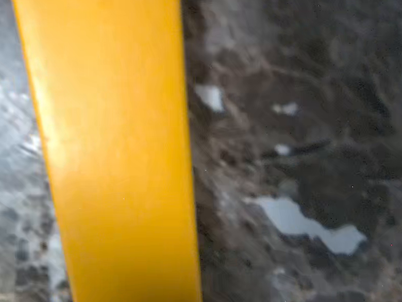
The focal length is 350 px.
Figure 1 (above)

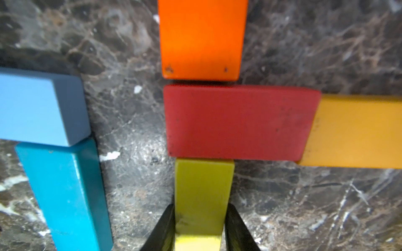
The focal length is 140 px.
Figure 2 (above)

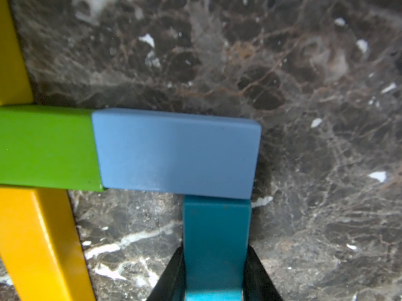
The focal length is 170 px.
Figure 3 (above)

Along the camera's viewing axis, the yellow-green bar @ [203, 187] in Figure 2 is 72 mm out.
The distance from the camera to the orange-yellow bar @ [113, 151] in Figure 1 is 68 mm.
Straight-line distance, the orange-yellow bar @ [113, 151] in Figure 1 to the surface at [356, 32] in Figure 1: 58 mm.
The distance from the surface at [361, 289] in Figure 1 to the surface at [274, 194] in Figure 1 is 39 mm.
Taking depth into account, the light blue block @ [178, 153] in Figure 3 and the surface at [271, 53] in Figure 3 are 50 mm apart.
